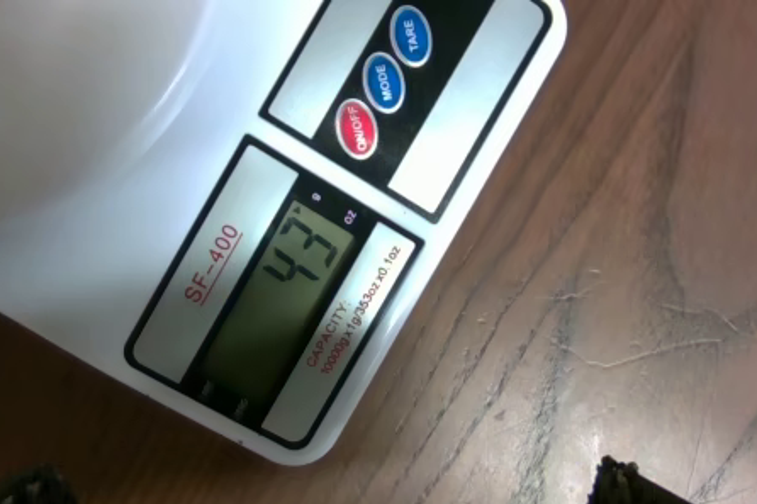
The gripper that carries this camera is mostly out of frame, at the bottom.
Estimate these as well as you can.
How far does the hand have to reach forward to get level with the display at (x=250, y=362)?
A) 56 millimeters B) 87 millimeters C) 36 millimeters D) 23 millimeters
A
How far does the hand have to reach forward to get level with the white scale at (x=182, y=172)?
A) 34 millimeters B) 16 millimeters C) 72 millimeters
C
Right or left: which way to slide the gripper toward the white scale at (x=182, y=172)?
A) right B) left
B
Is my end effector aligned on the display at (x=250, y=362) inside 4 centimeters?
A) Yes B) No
A
